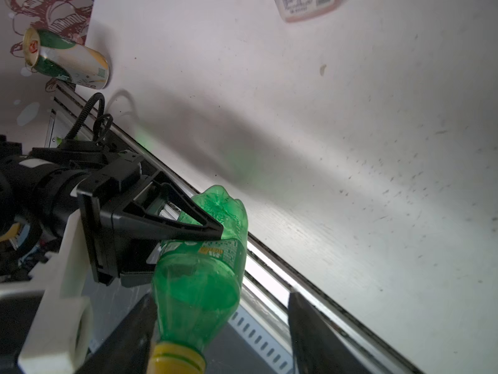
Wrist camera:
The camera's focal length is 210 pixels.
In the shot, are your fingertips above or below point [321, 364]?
In the shot, the fingertips are above point [321, 364].
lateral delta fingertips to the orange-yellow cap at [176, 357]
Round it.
I need to move sideways to line up with the orange-yellow cap at [176, 357], and the move is 1 inch to the left.
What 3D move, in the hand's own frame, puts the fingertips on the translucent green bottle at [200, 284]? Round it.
The fingertips will meet the translucent green bottle at [200, 284] after a gripper-frame move of 1 inch to the left, 1 inch down and 1 inch forward.
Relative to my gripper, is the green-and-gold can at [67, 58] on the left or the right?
The lateral correction needed for the green-and-gold can at [67, 58] is to the left.
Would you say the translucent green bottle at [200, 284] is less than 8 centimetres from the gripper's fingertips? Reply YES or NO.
YES
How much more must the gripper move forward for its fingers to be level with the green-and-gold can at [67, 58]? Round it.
The forward offset of the green-and-gold can at [67, 58] from the gripper's fingertips along the approach axis is 13 inches.
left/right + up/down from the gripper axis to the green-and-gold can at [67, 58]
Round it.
To center the green-and-gold can at [67, 58] on the tool axis, the gripper moves 10 inches left and 4 inches up.
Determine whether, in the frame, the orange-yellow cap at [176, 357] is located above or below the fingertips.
The orange-yellow cap at [176, 357] appears below the fingertips in the frame.
